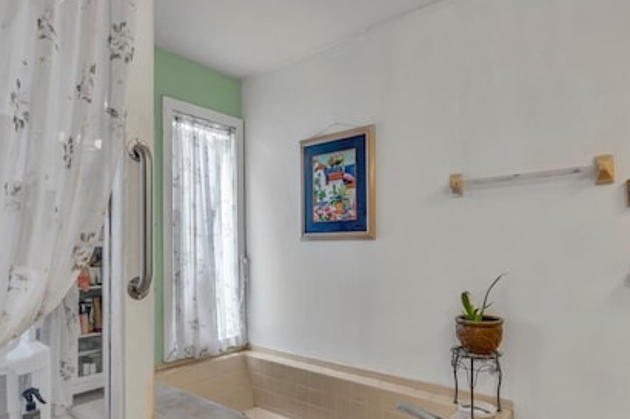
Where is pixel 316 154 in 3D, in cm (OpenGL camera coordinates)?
(0, 31, -245)

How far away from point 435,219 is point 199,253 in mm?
1431

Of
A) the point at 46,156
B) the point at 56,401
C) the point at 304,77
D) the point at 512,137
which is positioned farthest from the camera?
the point at 304,77

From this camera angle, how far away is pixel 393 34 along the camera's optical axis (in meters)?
2.18

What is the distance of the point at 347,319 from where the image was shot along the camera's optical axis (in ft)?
7.33

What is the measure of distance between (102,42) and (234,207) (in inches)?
69.4

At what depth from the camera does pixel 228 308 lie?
2617 mm

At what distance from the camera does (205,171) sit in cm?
260

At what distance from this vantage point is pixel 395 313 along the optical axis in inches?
80.9

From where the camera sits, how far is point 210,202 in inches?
102

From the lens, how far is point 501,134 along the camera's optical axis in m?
1.80

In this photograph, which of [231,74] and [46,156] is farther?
[231,74]

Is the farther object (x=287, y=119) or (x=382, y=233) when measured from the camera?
(x=287, y=119)

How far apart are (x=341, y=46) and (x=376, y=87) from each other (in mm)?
359

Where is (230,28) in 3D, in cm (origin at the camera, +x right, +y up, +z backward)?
(-46, 95, -225)

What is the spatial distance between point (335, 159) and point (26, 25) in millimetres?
1631

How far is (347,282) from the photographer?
7.42ft

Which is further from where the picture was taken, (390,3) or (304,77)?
(304,77)

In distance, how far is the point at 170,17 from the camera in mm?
2134

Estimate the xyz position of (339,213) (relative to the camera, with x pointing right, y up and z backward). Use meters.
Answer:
(0.13, -0.03, -2.32)

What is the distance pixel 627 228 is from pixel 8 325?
75.1 inches

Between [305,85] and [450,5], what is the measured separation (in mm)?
889

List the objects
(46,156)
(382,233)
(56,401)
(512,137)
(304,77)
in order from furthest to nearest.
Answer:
1. (304,77)
2. (382,233)
3. (512,137)
4. (56,401)
5. (46,156)
